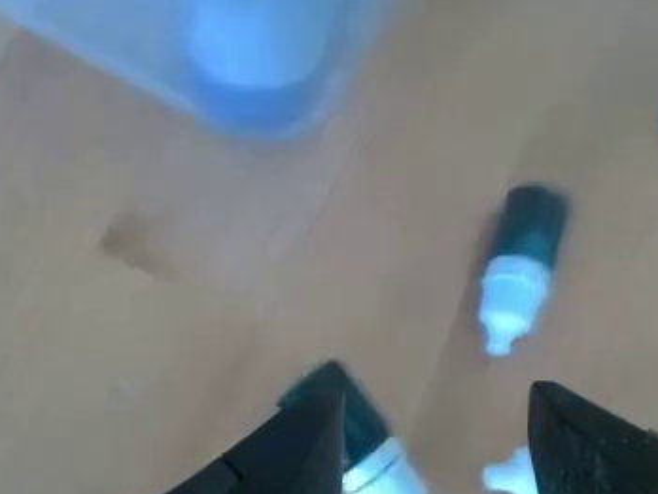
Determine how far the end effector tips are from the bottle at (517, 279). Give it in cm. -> 6.8
